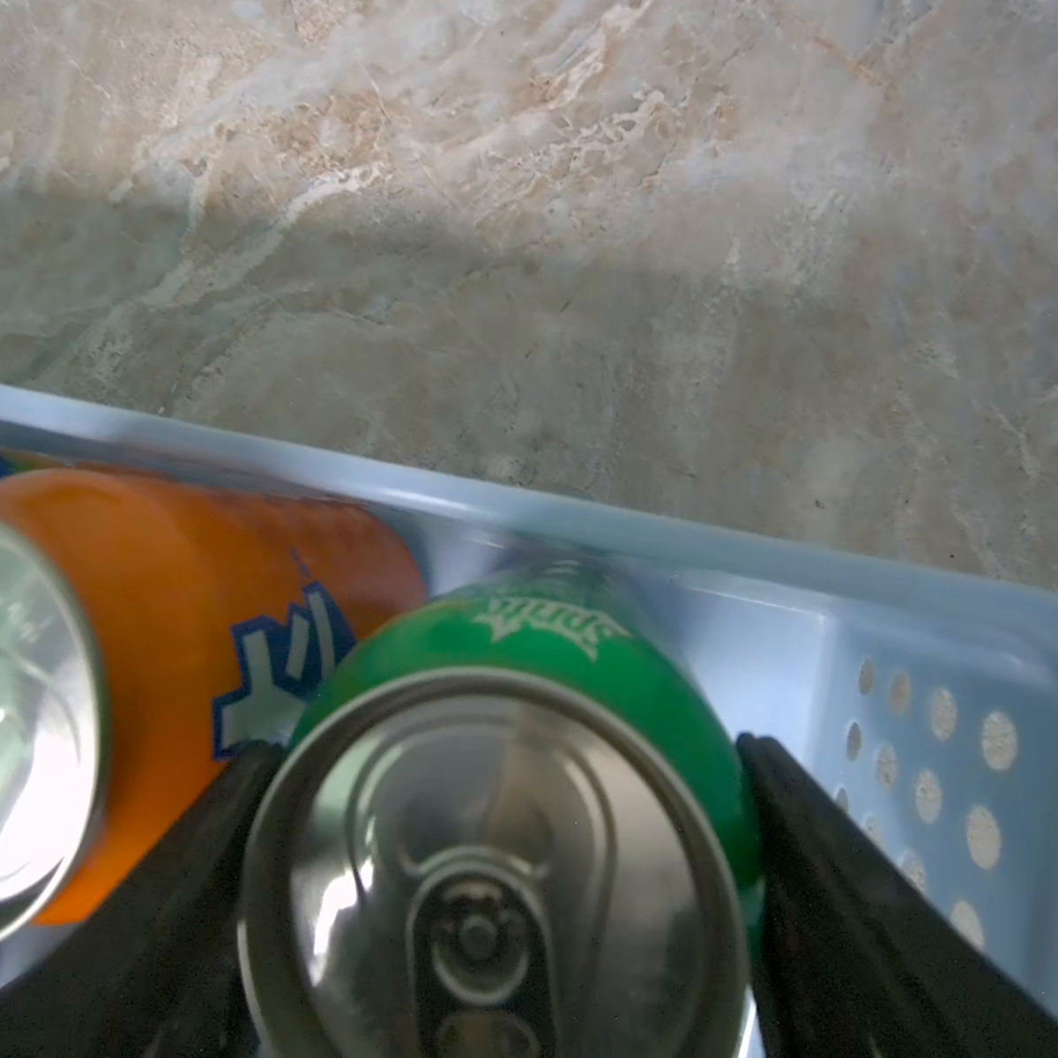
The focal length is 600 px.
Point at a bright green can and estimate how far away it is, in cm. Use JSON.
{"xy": [431, 909], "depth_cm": 6.5}
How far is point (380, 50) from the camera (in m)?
0.20
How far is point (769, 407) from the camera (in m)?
0.17
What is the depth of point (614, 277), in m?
0.18
